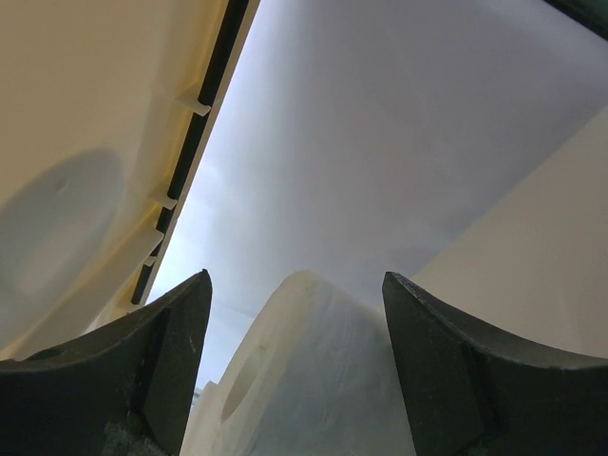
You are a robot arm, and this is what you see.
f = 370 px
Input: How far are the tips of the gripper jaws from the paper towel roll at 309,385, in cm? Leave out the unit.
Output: 4.0
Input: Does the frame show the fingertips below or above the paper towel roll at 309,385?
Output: above
